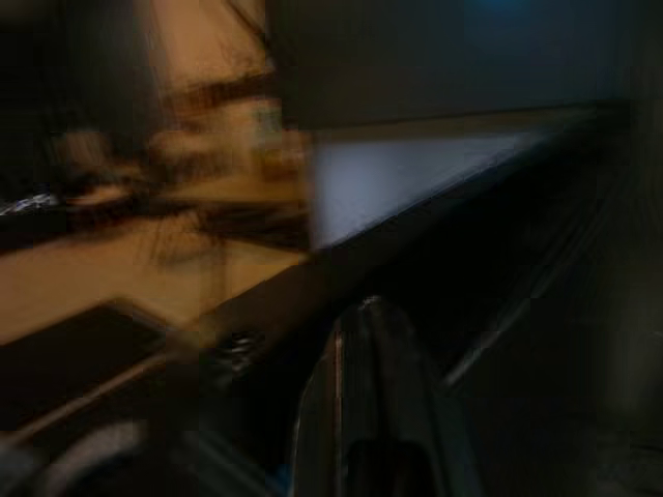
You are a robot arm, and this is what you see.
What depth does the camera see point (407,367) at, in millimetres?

I'd say 77 mm.

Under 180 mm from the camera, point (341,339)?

Yep.

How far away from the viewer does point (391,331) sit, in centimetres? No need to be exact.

Somewhere near 9 cm.

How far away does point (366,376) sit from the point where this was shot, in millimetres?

75 mm.

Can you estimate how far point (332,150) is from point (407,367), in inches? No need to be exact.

Estimated: 31 in.

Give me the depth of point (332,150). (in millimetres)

Estimated at 846 mm.

